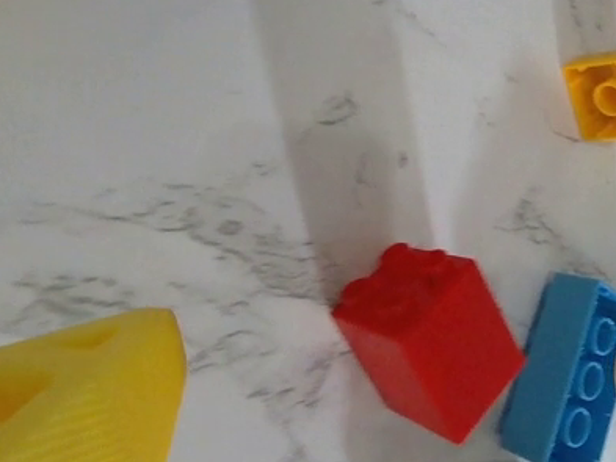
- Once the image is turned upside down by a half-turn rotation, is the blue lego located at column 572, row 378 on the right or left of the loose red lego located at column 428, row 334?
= left
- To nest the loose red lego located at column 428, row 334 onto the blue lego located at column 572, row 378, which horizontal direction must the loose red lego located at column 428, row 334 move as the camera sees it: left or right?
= right
